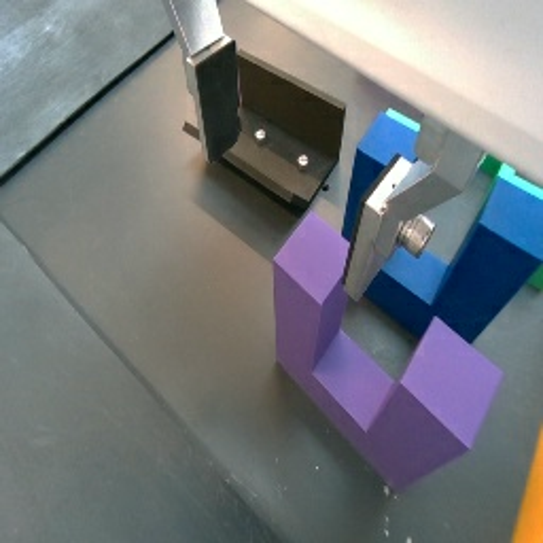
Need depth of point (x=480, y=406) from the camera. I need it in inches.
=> ~5.0 inches
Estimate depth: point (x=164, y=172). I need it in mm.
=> ~329 millimetres
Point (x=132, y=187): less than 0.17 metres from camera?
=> No
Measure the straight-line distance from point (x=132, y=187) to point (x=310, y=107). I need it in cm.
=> ~18.0 centimetres
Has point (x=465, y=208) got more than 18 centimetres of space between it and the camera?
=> Yes
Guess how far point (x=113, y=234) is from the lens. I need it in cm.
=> ~30.0 centimetres
